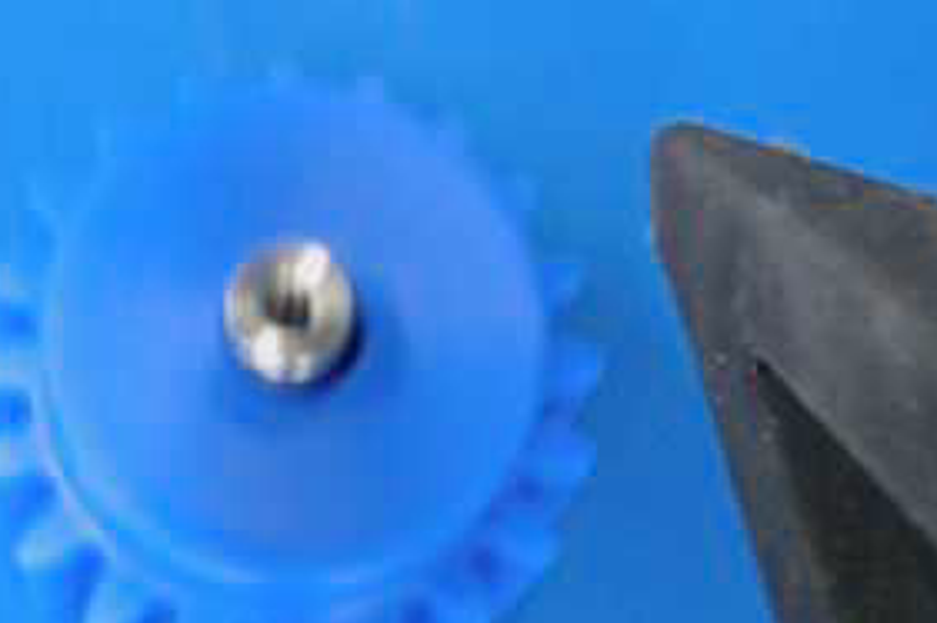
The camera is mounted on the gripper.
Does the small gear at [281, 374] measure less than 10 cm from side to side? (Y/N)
Y

